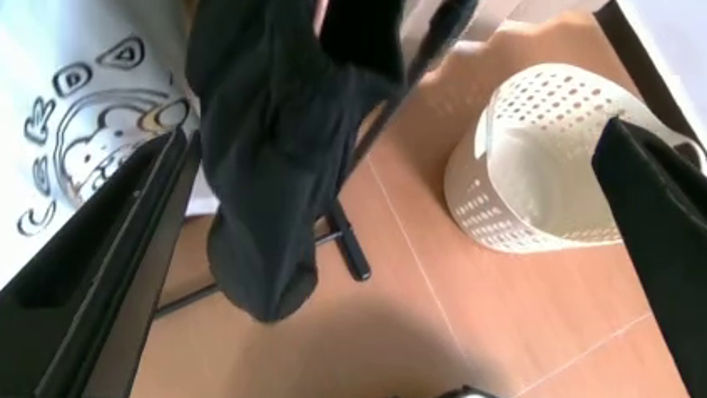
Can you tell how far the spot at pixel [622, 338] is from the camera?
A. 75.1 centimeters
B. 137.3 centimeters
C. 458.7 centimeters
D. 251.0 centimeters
B
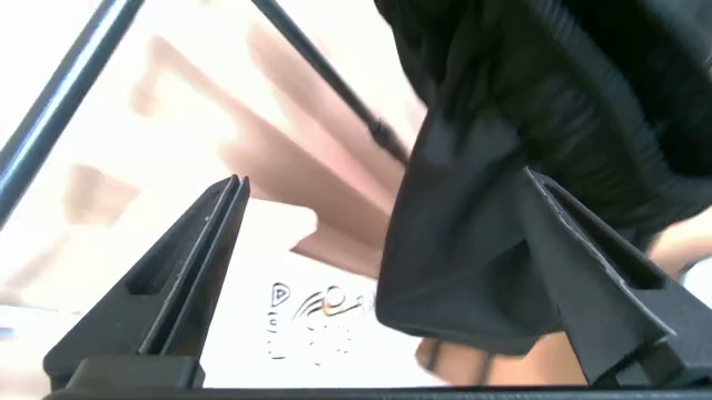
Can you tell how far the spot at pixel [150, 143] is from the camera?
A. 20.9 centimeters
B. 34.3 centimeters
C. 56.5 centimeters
C
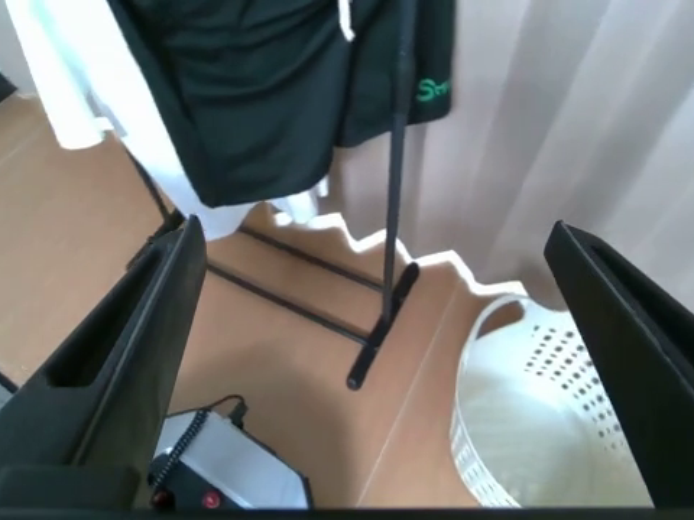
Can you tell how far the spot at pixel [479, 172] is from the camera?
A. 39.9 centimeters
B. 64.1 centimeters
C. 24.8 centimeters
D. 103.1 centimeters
D
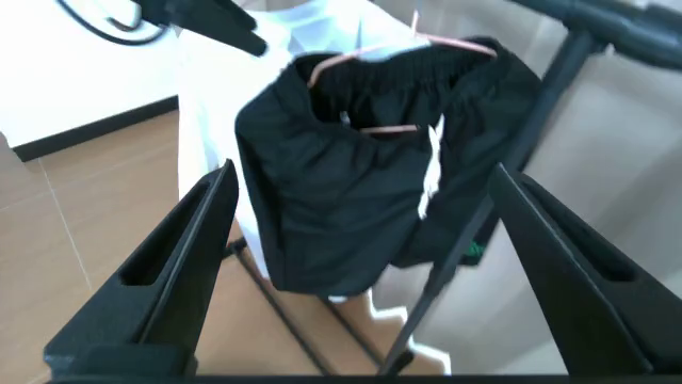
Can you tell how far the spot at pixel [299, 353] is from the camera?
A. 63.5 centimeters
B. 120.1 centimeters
B
